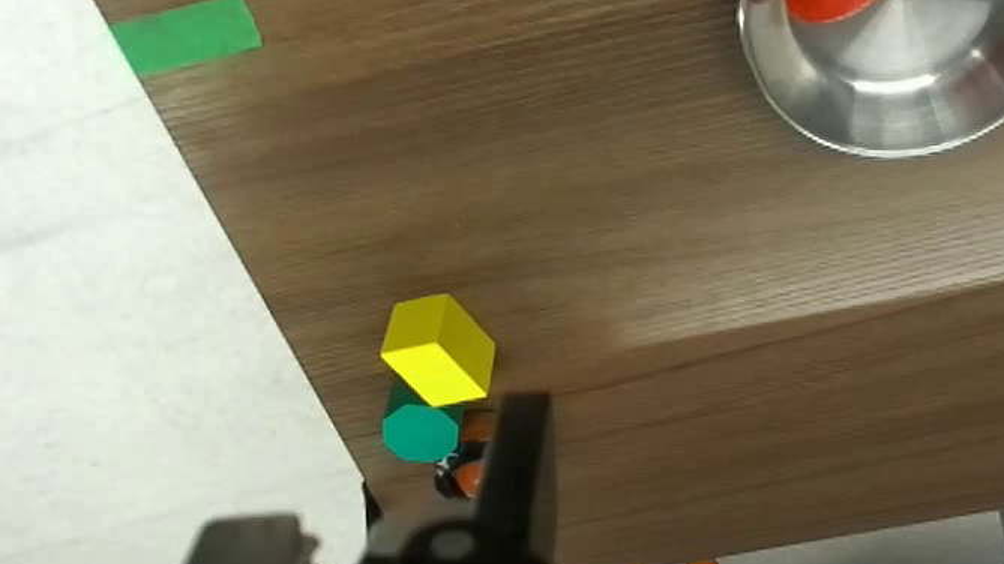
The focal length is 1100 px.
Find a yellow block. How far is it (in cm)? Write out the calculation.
Position in the image: (437, 350)
Opposite edges: (396, 305), (483, 396)
Apparent size = √((483 − 396)² + (396 − 305)²) = 126 px
True size ≈ 6.2 cm
Distance from the camera = focal length × true size / apparent size = 1100 × 6.2 / 126 = 54.1 cm
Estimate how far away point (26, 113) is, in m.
1.167
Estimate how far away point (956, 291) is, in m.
0.534
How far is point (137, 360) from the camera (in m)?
1.397
